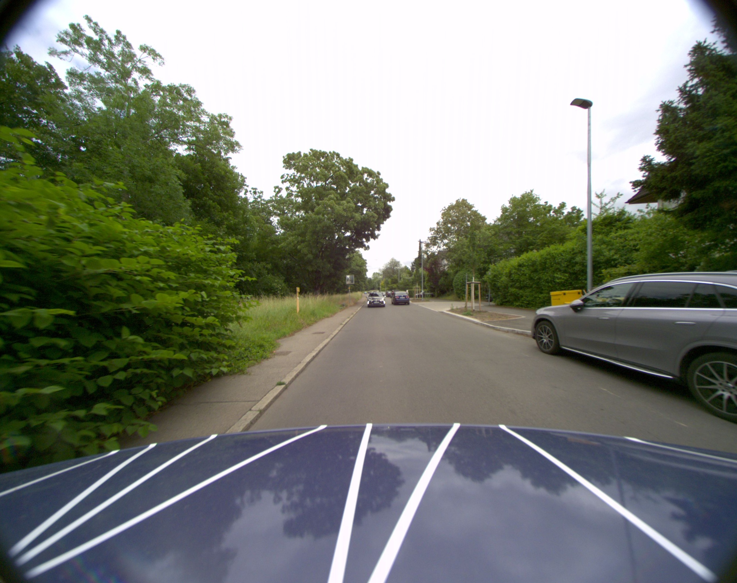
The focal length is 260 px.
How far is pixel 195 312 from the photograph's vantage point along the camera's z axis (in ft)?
9.02

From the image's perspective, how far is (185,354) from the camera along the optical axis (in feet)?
10.7

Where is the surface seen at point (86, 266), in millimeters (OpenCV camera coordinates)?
(-2462, -241, 2246)

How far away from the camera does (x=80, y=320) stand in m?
2.40

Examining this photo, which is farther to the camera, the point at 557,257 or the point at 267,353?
the point at 557,257

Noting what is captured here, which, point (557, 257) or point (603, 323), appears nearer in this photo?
point (603, 323)

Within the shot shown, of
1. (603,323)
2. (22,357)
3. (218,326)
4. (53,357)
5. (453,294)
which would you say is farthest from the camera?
(453,294)

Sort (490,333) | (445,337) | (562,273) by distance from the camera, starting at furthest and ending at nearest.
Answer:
(562,273)
(490,333)
(445,337)

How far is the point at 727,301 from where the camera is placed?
290 cm

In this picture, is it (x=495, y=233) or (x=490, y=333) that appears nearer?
(x=490, y=333)

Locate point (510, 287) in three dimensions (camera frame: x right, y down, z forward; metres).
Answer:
(10.16, -0.48, 18.72)

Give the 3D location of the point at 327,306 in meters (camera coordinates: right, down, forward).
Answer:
(-3.34, 0.98, 20.63)

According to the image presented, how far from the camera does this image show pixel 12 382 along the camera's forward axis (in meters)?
1.68

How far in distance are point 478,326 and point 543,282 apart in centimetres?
778

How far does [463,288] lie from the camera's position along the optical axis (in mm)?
29838

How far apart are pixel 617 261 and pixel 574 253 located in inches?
115

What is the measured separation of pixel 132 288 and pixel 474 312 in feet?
50.5

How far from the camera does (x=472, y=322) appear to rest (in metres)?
11.8

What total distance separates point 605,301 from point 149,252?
7012 mm

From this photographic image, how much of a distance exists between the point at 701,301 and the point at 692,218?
4.59 m

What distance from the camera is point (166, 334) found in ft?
8.85

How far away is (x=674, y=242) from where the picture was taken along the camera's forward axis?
24.6ft

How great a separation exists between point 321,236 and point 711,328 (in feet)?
80.4
